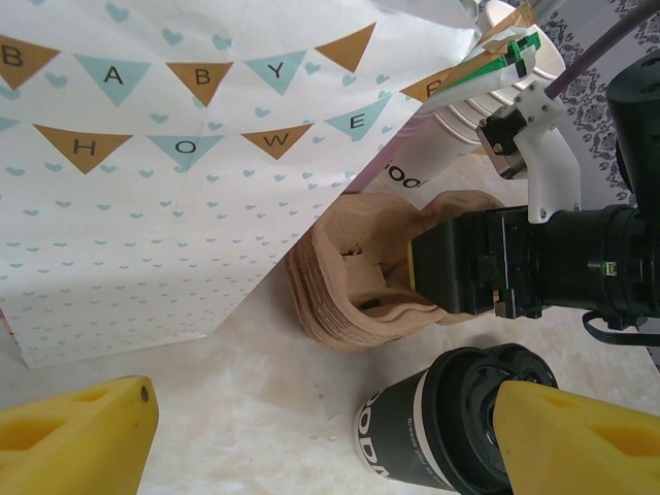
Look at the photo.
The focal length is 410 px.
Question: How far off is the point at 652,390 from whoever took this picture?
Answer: 20.9 in

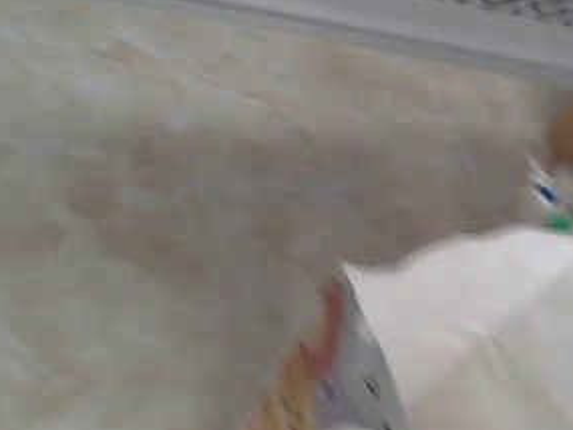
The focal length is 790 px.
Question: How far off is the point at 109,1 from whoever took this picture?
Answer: 26.4 in

